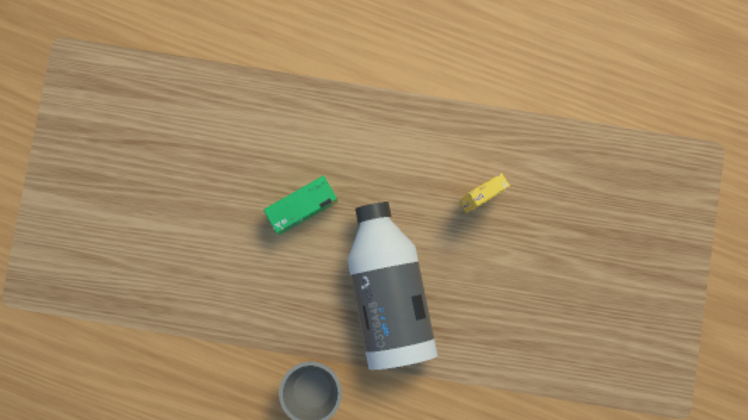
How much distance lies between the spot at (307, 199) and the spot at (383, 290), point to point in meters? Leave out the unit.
0.104

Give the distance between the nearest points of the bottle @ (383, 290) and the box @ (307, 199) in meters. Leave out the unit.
0.017

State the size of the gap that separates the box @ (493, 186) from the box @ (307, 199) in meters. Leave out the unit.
0.109

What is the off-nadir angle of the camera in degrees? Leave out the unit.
5

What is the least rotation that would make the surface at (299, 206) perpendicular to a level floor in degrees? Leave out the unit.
90

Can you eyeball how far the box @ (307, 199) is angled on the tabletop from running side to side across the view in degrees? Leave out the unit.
30

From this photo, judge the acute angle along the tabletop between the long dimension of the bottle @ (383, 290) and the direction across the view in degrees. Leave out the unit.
79

